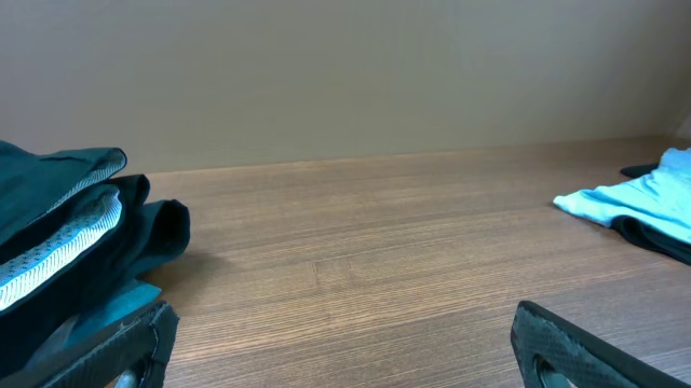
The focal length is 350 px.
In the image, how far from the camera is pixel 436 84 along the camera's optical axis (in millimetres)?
627

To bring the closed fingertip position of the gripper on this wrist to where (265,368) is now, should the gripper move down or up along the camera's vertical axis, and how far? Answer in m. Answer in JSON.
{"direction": "down", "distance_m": 0.103}

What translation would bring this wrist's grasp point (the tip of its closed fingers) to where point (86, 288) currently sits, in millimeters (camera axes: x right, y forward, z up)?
(-192, 162, -35)

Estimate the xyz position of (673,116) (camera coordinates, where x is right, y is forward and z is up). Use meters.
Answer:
(0.782, 0.831, 0.188)

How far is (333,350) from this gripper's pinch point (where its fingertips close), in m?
0.218

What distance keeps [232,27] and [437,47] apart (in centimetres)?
33.2

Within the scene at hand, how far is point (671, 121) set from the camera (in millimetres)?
838

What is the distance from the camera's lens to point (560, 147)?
2.440 ft

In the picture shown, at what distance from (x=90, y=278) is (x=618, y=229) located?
58.3cm

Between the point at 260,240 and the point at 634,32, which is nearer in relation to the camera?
the point at 260,240

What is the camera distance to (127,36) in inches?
18.48

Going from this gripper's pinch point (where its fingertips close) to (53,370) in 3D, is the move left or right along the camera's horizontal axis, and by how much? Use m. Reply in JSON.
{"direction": "left", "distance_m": 0.049}

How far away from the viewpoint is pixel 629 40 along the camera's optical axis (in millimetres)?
690

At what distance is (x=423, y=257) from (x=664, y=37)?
0.749 m

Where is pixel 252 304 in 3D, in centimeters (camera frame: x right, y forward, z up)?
(-9.0, 33.3, -10.4)

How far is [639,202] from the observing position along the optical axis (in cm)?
51.2

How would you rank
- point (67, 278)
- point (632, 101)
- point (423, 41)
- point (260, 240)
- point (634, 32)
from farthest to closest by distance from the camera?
1. point (632, 101)
2. point (634, 32)
3. point (423, 41)
4. point (260, 240)
5. point (67, 278)

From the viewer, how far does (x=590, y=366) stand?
0.066m

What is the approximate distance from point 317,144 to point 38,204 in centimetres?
42.0

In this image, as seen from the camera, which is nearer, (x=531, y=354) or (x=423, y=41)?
(x=531, y=354)

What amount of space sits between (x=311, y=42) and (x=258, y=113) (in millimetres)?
139

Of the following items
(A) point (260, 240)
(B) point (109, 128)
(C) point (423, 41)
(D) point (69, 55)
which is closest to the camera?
(A) point (260, 240)

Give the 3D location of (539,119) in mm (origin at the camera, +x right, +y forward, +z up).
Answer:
(403, 728, 159)

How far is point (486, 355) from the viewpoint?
292mm

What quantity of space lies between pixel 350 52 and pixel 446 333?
43.8 cm

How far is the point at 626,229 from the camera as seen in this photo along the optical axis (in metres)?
0.445

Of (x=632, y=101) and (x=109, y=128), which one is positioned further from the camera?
(x=632, y=101)
